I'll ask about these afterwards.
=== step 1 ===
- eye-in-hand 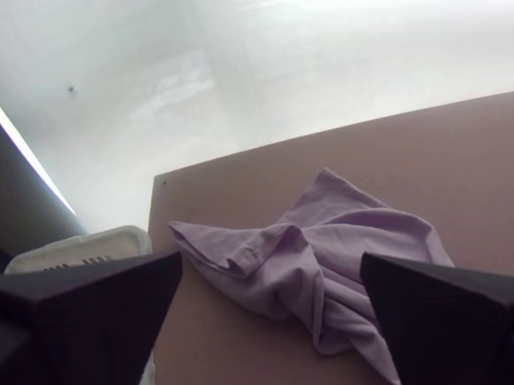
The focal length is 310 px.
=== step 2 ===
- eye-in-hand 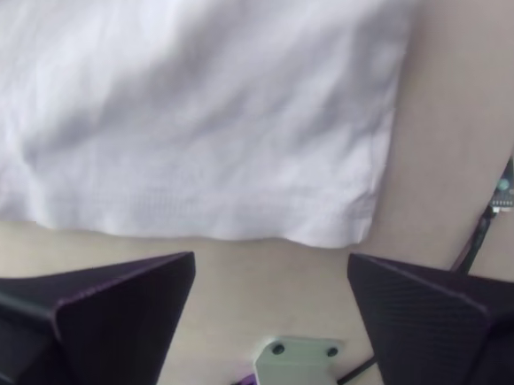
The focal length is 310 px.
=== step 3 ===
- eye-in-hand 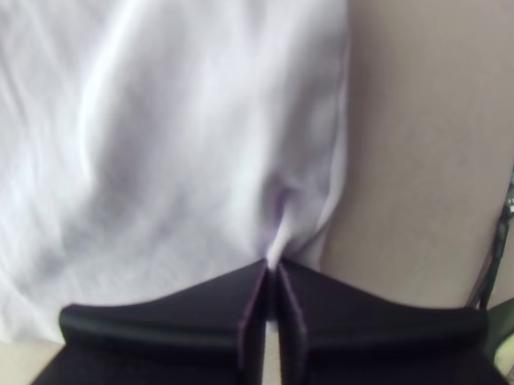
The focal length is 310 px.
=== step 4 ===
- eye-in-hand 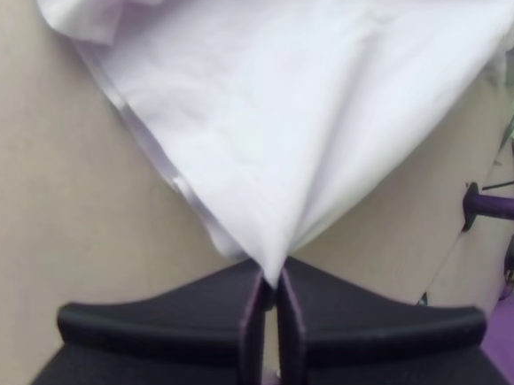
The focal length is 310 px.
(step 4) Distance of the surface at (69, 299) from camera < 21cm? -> yep
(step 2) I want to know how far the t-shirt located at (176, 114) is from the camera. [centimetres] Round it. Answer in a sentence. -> It's 11cm away.
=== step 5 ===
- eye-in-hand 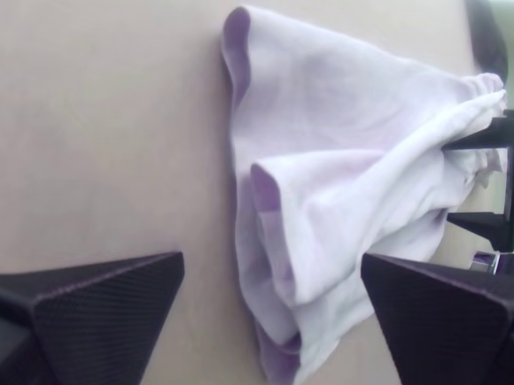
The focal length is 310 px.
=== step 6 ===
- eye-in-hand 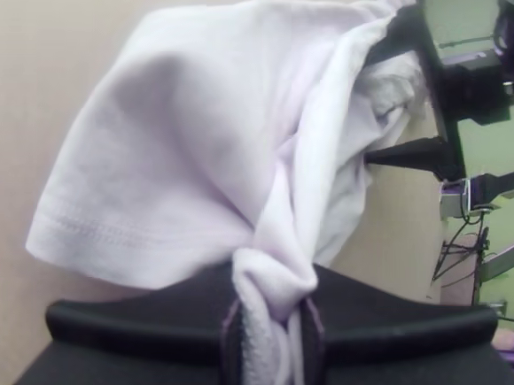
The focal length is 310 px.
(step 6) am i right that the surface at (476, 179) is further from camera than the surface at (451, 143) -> yep
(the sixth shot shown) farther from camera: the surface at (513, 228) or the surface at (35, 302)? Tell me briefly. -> Probably the surface at (513, 228).
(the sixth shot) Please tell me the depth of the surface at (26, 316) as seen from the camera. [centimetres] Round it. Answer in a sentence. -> It's 9cm away.
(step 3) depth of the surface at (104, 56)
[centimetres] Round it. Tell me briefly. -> 9cm, roughly.
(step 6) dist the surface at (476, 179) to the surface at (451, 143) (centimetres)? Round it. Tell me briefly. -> Around 40cm.
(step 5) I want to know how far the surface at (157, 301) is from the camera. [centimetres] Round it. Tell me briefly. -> Around 9cm.
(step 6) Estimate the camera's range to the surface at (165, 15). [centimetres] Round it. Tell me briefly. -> Close to 14cm.
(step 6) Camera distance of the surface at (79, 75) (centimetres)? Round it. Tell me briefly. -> Somewhere near 11cm.
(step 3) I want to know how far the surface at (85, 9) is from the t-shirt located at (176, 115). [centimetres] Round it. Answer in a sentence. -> It's about 5cm.
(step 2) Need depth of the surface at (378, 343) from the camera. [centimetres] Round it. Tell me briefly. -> Approximately 8cm.
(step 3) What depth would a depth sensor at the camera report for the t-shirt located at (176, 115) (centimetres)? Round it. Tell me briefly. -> Close to 9cm.
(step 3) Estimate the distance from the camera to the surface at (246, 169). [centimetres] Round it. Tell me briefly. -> Close to 9cm.
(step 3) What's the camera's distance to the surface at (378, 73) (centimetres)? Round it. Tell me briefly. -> Roughly 8cm from the viewpoint.
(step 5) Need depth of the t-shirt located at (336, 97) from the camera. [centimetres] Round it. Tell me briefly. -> About 14cm.
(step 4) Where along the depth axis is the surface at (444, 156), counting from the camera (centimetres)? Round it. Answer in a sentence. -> The camera is 29cm from the surface at (444, 156).
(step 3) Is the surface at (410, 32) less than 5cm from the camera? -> nope
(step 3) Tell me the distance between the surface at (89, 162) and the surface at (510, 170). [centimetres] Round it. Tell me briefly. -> roughly 18cm
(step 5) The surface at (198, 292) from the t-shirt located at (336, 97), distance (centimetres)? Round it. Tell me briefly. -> Around 11cm.
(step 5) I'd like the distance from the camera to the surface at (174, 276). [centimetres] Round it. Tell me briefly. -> Maybe 10cm.
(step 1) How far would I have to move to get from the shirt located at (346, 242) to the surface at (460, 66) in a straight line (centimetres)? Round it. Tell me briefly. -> Approximately 56cm.
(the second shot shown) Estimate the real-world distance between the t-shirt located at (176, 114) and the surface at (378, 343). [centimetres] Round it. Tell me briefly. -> ~10cm
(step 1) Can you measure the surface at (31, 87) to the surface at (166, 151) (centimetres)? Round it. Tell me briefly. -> 36cm or so.
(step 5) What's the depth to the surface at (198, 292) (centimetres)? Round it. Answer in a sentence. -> I'd say 12cm.
